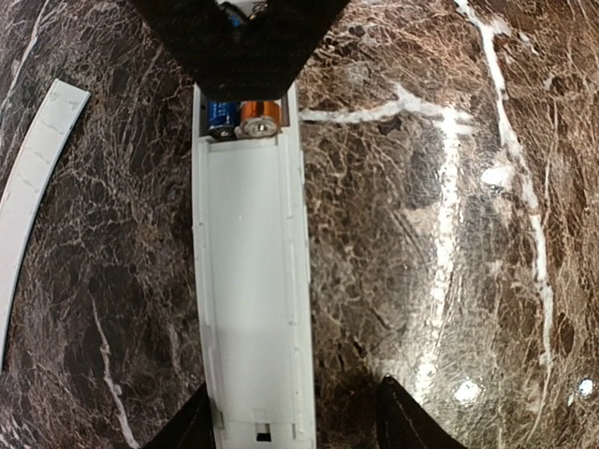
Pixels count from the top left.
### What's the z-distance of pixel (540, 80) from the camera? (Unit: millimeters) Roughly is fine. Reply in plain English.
It's 95 mm away.

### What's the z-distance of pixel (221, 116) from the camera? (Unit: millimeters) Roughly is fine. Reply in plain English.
It's 80 mm away.

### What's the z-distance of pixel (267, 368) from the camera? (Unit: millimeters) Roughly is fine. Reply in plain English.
It's 75 mm away.

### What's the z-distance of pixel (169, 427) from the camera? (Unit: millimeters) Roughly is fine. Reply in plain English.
It's 64 mm away.

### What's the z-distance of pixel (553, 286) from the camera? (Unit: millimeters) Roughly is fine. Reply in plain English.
It's 91 mm away.

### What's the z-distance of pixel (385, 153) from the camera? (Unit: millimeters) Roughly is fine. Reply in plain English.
It's 99 mm away.

